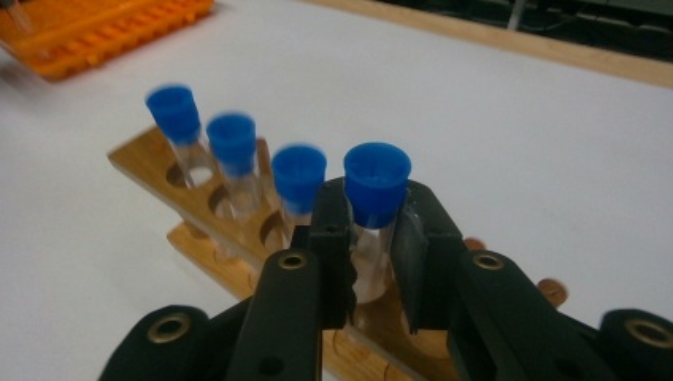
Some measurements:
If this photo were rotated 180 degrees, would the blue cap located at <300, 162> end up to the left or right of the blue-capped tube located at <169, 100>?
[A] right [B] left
B

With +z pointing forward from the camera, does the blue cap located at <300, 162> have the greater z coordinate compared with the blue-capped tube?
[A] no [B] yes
A

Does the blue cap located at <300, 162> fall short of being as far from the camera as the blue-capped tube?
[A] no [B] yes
B

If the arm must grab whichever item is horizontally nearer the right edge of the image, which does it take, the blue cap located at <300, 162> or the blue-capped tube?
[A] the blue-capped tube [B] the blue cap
B

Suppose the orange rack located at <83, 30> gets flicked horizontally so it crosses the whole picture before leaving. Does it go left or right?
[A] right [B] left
A

